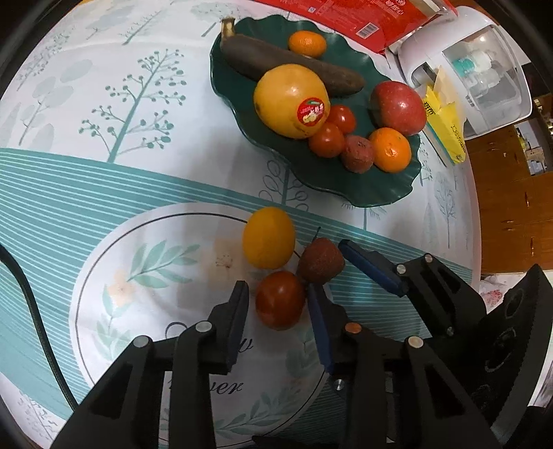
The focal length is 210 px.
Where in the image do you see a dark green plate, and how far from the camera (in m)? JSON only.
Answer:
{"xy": [380, 193], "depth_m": 0.165}

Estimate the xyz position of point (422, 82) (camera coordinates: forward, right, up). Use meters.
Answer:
(0.257, 0.286, 0.296)

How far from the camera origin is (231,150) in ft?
0.459

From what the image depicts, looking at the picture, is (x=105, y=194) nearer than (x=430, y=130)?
Yes

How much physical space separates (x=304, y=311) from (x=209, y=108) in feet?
0.556

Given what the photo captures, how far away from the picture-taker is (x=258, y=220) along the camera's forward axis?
0.390ft

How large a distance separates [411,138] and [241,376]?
29.5 cm

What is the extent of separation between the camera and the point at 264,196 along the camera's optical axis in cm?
14.6

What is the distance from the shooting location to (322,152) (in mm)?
149

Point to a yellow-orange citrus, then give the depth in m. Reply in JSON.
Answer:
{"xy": [269, 242], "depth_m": 0.117}

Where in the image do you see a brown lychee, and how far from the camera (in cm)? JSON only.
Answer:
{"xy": [320, 261], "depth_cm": 12.9}

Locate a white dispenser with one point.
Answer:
[467,65]

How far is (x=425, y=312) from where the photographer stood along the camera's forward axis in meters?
0.114

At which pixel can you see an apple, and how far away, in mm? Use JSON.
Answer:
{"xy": [397, 107], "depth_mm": 153}

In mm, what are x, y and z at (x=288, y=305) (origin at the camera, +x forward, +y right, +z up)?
(116, 8, -41)

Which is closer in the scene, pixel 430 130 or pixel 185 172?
pixel 185 172

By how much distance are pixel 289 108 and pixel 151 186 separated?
99 mm

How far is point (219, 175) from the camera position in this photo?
135 millimetres

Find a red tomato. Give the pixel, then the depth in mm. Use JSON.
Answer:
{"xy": [280, 299], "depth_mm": 115}

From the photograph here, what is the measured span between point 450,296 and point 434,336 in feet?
0.101

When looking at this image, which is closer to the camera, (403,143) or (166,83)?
(166,83)

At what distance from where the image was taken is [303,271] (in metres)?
0.132

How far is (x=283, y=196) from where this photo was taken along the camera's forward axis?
0.152 metres
